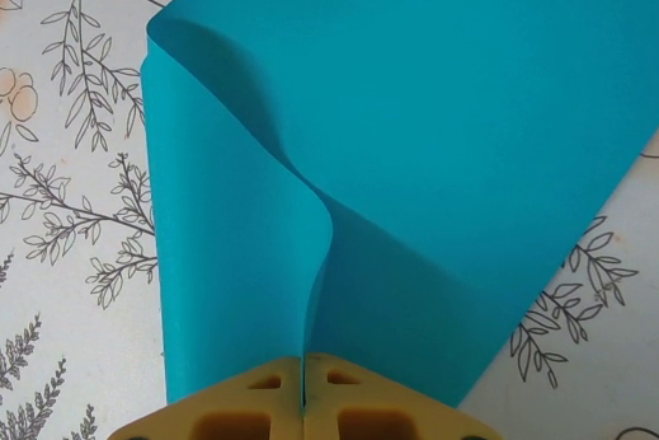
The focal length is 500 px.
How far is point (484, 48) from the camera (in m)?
0.093
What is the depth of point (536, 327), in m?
0.086
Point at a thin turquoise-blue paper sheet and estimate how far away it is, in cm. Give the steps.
Pixel: (396, 113)
Edges: (149, 149), (640, 149)
Apparent size = 640 - 149 = 491 px
Real size ~ 9.7 cm
Depth = focal length * real size / apparent size = 500 * 9.7 / 491 = 9.9 cm
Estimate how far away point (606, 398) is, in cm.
8.1
